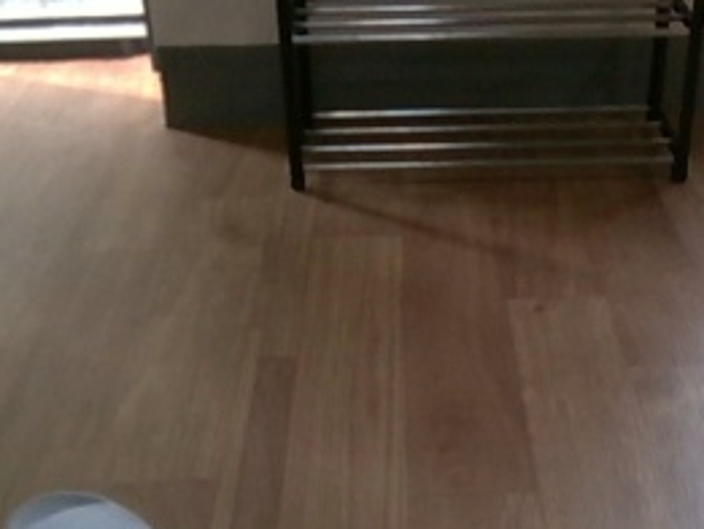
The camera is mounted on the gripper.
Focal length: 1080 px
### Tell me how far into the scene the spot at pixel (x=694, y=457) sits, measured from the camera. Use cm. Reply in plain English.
The z-distance from the camera to the spot at pixel (x=694, y=457) is 91.3 centimetres.

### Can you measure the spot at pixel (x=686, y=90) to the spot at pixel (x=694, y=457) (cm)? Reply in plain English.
A straight line from the spot at pixel (x=686, y=90) to the spot at pixel (x=694, y=457) would be 65.0 centimetres long.

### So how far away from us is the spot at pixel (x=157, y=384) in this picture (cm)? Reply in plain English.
The depth of the spot at pixel (x=157, y=384) is 104.7 centimetres.

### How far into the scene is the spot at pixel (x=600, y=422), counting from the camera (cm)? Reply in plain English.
In this image, the depth of the spot at pixel (x=600, y=422) is roughly 96.5 centimetres.

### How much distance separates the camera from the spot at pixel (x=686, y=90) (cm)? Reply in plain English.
The spot at pixel (x=686, y=90) sits 140.8 centimetres from the camera.

